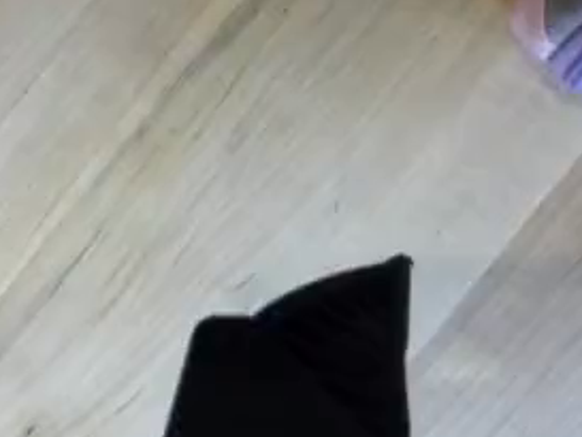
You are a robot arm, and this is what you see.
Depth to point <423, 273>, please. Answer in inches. ~10.8 in
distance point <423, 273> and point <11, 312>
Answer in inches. ~6.3 in
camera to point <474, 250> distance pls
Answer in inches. ~10.7 in
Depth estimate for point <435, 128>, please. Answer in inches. ~11.0 in
